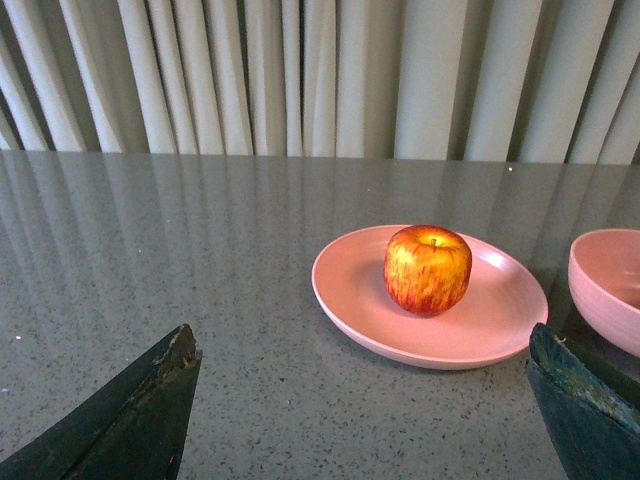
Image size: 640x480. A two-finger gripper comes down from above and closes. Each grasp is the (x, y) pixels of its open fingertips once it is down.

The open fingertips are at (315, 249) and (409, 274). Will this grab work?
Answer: No

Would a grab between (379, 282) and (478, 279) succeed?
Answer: Yes

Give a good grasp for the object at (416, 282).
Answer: [[372, 263], [482, 282]]

